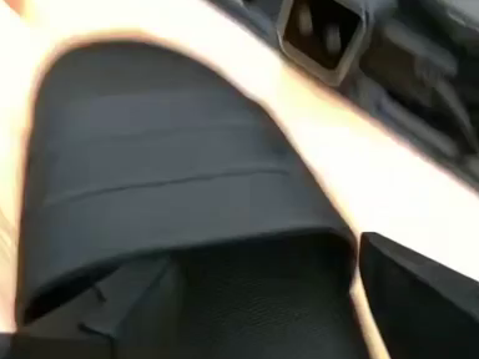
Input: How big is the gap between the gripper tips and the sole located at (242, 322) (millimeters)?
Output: 32 mm
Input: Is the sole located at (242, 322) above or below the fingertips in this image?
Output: below
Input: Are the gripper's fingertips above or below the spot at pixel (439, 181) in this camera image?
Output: below
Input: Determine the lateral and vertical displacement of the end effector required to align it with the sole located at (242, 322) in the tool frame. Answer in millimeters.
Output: left: 7 mm and down: 31 mm
